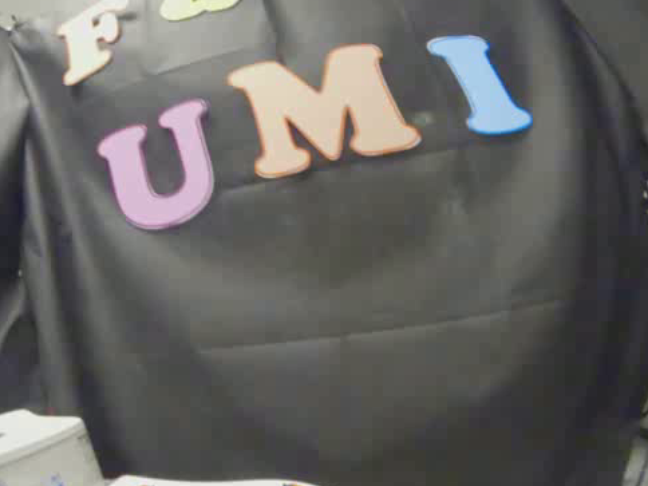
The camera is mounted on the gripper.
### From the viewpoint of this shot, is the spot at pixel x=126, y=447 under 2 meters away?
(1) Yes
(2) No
1

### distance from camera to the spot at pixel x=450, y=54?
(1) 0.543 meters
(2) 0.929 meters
2

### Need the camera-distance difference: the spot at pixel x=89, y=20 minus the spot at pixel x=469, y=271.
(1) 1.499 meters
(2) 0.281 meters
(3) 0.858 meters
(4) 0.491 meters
2

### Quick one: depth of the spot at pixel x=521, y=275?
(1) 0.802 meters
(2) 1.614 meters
1

